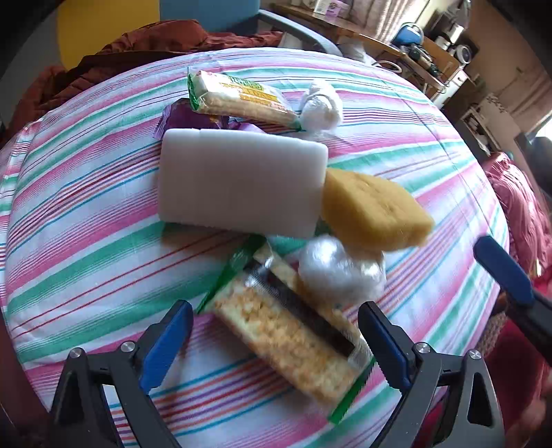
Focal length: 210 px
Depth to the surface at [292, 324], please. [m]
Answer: Close to 0.103 metres.
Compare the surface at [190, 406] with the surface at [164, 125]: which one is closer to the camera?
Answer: The surface at [190, 406] is nearer the lens.
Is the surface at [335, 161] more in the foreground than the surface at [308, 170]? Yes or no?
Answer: No.
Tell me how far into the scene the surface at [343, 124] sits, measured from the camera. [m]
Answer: Roughly 0.205 metres.
